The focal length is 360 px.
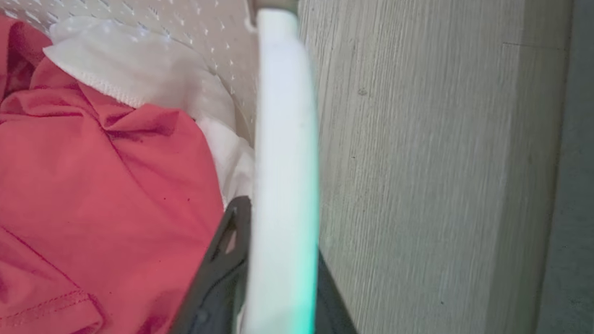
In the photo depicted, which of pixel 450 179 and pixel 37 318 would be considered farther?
pixel 450 179

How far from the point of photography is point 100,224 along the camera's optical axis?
16.0 centimetres

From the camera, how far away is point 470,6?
268mm

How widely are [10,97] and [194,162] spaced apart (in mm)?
106

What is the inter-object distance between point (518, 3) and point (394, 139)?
0.444ft

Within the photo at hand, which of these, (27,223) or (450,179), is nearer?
(27,223)

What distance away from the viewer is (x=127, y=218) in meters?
0.16

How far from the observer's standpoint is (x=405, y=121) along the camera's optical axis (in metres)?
0.26

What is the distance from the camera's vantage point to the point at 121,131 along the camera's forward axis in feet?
0.57

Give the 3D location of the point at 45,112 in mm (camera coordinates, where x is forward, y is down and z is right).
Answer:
(169, -28, -128)

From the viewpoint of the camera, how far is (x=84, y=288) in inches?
6.39

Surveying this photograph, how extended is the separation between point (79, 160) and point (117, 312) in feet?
0.24

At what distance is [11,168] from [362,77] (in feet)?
0.73

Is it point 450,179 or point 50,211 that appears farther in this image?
point 450,179

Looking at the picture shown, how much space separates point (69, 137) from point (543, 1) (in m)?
0.33

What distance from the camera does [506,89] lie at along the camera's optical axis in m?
0.27

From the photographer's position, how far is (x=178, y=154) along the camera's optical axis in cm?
17.3

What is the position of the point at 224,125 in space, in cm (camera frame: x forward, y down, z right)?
(18.0, -2.1, -3.7)

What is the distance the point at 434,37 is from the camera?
0.27 metres

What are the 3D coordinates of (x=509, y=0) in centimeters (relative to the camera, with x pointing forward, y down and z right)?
(26.9, -12.2, 15.4)

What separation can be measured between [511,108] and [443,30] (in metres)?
0.07
